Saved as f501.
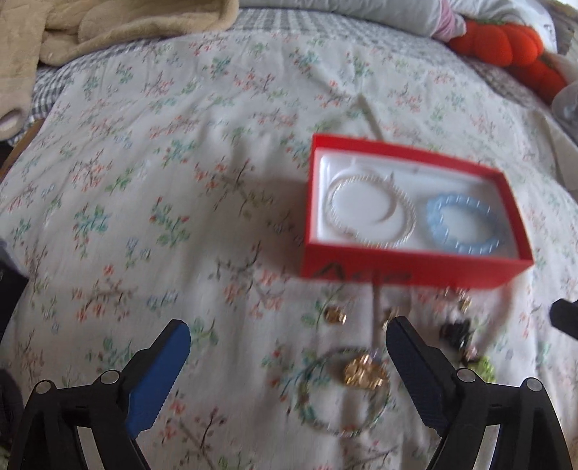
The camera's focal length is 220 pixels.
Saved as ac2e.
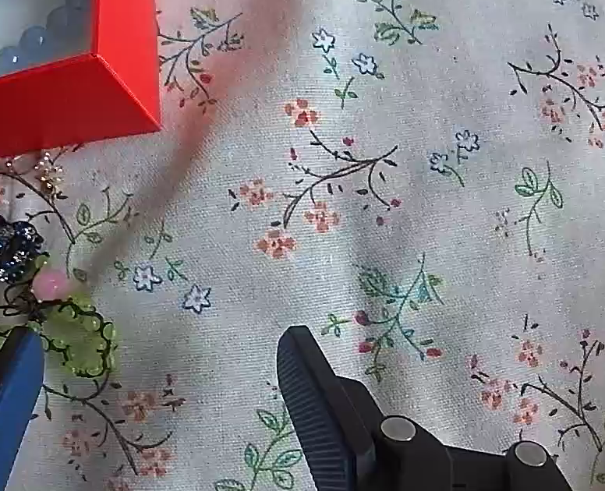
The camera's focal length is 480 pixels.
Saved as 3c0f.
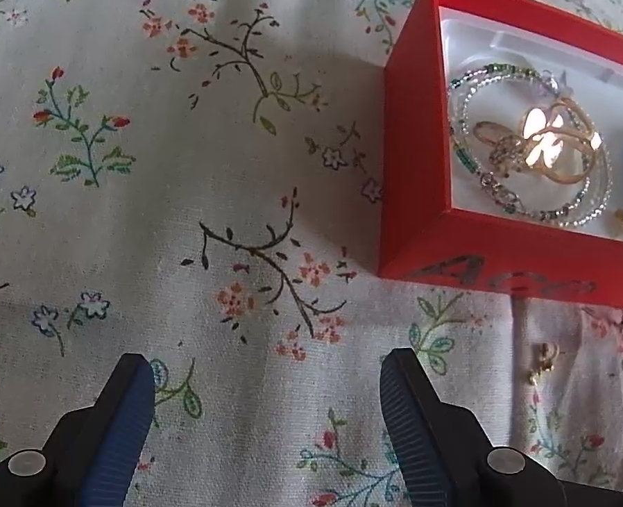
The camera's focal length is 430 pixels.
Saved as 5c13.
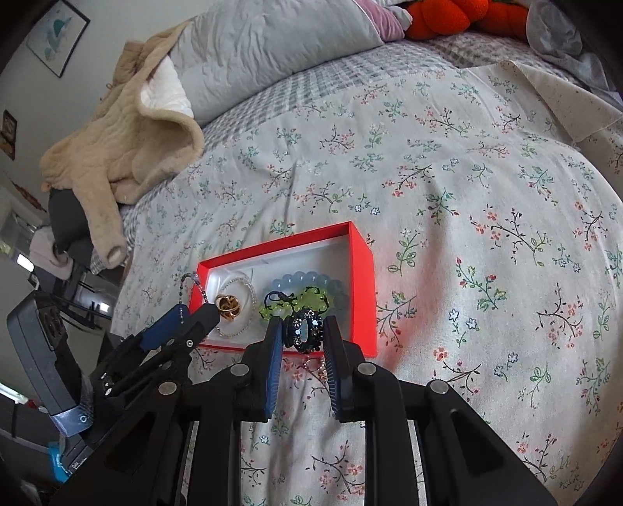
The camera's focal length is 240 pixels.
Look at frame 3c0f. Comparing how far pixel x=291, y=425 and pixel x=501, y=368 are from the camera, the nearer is pixel x=291, y=425.
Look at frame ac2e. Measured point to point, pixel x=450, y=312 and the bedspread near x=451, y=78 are 8.5 cm apart.
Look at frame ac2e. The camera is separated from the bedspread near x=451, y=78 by 17.0 cm.
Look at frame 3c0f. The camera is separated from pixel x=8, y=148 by 15.2 cm.
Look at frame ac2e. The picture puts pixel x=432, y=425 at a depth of 15.0 cm.
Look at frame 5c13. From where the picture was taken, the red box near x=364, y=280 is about 17.2 cm away.
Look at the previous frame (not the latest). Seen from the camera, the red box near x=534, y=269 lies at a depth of 15.3 cm.
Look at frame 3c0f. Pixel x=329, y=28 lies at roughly 20.0 cm from the camera.
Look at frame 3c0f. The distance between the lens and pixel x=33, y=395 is 12.9 cm.
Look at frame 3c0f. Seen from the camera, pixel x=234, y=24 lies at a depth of 18.9 cm.
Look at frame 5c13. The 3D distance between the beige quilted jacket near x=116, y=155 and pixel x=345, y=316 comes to 109.1 cm.
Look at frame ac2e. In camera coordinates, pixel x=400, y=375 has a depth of 15.4 cm.
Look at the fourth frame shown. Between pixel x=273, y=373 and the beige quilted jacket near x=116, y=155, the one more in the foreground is pixel x=273, y=373.
